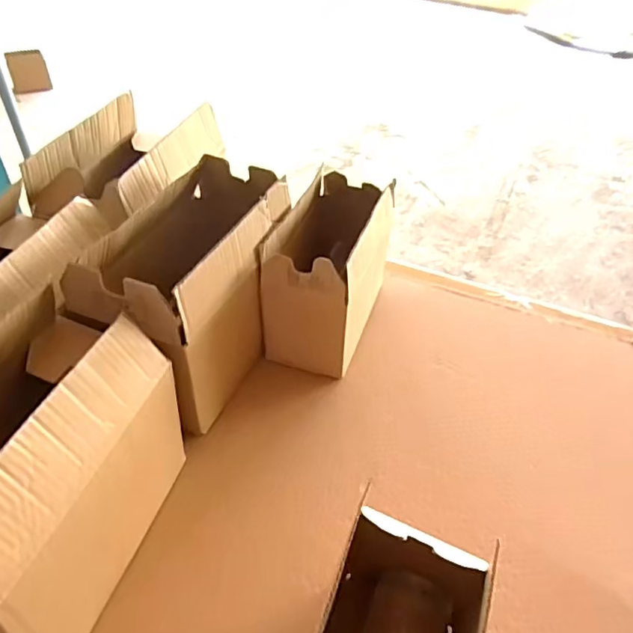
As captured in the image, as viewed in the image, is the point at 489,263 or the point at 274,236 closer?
the point at 274,236

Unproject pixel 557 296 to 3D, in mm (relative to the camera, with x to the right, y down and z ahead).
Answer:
(862, -71, 1958)

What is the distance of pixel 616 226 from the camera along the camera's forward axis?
2360 mm

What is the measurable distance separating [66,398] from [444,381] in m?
0.449

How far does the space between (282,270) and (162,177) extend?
197 mm

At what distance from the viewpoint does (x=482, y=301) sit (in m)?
0.799

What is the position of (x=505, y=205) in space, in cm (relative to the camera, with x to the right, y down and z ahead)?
(83.1, -48.8, 240.2)

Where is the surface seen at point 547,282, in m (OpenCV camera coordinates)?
(0.846, -0.125, 2.004)

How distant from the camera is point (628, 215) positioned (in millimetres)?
2450

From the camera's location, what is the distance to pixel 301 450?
24.10 inches

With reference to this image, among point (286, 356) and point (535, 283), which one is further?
point (535, 283)

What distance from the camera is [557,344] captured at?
0.725 m

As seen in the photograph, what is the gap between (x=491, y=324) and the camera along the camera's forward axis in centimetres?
75.6

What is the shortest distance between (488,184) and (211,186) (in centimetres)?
210.8

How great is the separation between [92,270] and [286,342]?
25.4 cm

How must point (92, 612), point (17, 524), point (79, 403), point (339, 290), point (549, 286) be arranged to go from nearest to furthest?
1. point (17, 524)
2. point (79, 403)
3. point (92, 612)
4. point (339, 290)
5. point (549, 286)

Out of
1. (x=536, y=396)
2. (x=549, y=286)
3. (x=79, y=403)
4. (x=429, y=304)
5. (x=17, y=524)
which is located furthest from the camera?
(x=549, y=286)

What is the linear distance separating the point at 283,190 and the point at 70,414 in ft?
1.085

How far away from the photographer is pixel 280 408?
65.3 centimetres

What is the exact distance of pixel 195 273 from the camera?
19.33 inches

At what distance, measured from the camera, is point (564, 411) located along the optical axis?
0.667m

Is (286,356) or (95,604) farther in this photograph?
(286,356)

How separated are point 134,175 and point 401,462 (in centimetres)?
43.7
